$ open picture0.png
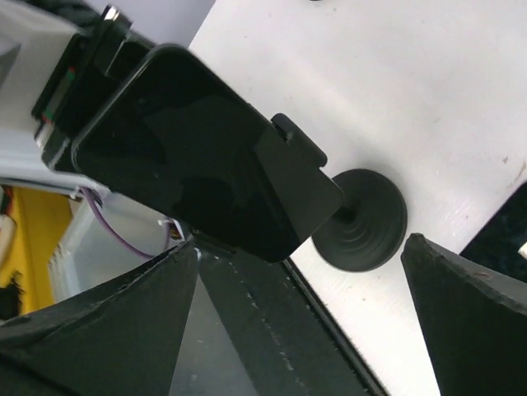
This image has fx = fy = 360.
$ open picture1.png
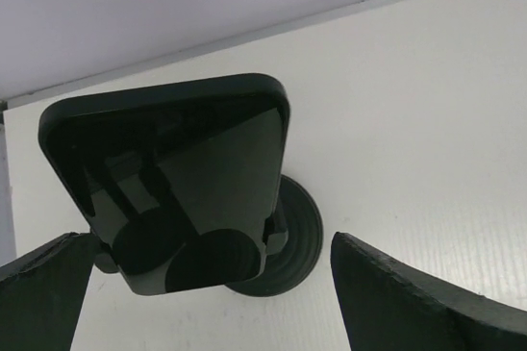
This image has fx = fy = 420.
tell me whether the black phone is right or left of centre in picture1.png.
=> left
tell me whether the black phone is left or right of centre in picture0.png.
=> left
